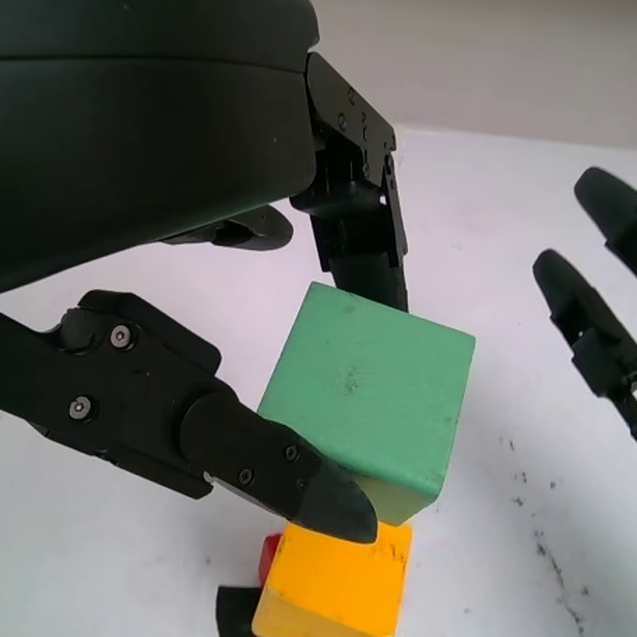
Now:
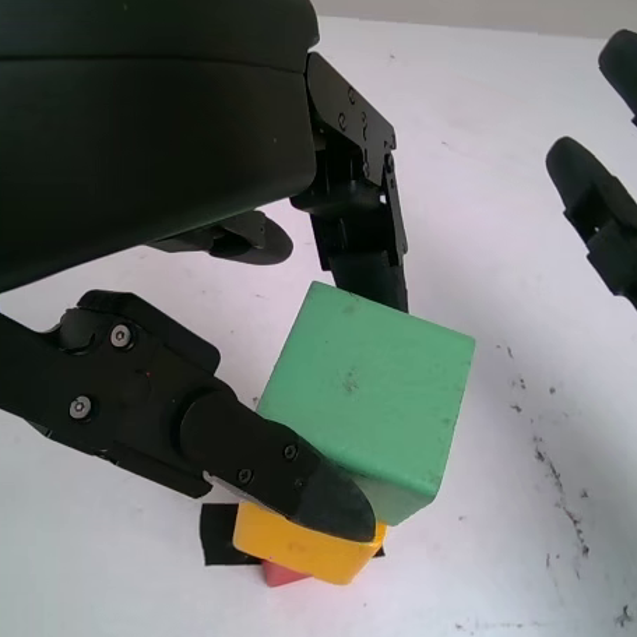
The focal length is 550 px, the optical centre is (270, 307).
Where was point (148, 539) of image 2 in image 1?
[166, 619]
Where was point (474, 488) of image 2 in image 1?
[478, 580]
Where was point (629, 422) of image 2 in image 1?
[627, 520]
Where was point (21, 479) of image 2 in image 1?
[49, 554]
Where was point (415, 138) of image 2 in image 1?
[423, 238]
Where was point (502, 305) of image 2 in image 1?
[504, 400]
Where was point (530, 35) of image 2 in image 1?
[528, 144]
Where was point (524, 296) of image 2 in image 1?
[525, 392]
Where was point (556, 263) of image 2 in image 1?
[555, 360]
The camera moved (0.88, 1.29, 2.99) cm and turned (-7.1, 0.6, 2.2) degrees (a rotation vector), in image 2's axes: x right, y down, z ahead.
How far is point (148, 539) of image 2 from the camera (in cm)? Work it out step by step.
Same point in image 1: (166, 619)
Lens distortion: small
With the camera's turn undone = (166, 619) rotated by (7.1, -0.6, -2.2) degrees = (176, 538)
Disparity in x = 176 - 148 = 28 px
Pixels from centre = 176 - 270 = -94 px
Depth = (focal length * move right - pixels from centre * move ahead) / disparity = (550 * 0.88 - (-94) * 2.99) / 28 = (484 - (-281.06)) / 28 = 765.06 / 28 = 27.3 cm
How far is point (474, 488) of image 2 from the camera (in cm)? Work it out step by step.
Same point in image 1: (478, 580)
Lens distortion: small
With the camera's turn undone = (478, 580) rotated by (7.1, -0.6, -2.2) degrees = (470, 491)
Disparity in x = 470 - 474 = -4 px, too small to triangulate
Estimated depth ~ 30.1 cm
